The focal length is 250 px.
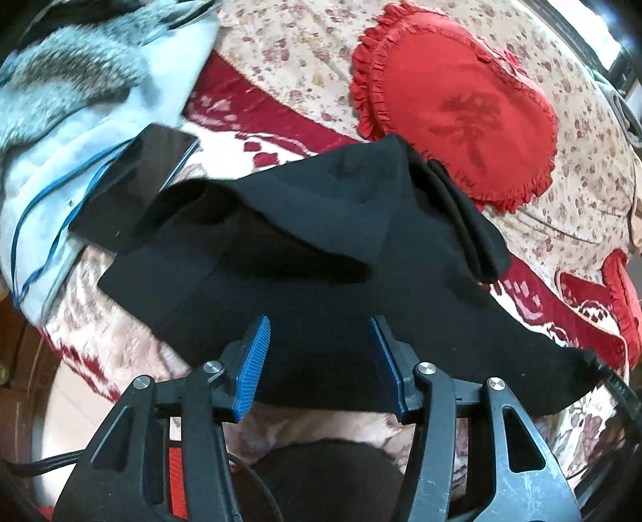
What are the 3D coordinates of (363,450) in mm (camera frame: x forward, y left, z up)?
(142, -34, -139)

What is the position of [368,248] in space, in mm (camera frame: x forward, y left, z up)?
(165, -34, 10)

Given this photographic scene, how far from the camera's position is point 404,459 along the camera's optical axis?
0.151 meters

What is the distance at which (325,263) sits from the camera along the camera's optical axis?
16.6 centimetres

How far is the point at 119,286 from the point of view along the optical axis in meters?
0.134

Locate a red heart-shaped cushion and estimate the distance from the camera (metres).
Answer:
(457,100), 0.263 metres

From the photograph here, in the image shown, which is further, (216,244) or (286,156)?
(286,156)

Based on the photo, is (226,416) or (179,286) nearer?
(226,416)

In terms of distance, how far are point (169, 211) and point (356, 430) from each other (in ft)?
0.689

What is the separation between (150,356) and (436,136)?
433 mm

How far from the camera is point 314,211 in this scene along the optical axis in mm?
163

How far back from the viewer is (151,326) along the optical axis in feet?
0.444

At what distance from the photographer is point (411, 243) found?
0.647 ft

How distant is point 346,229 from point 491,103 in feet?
1.103

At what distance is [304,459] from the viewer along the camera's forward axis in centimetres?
13.0

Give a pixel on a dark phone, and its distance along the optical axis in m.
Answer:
(132, 189), 0.170 m

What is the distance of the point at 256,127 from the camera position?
0.274 m

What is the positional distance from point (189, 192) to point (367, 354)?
164 mm

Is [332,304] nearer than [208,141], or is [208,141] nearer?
[332,304]
